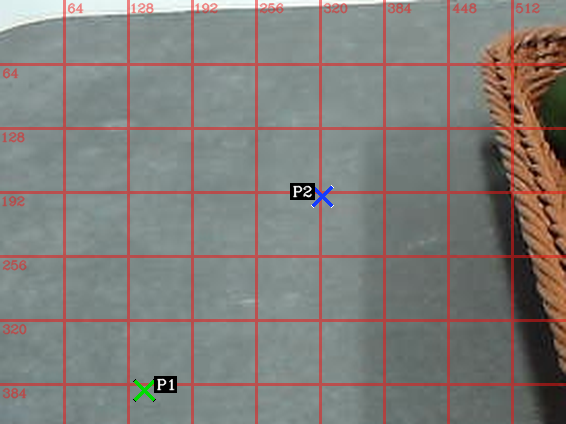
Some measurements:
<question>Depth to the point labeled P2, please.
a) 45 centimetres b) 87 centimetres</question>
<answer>a</answer>
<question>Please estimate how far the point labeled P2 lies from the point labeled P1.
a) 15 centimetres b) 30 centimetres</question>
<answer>a</answer>
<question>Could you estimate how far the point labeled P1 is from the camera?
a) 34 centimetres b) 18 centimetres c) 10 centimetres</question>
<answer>a</answer>
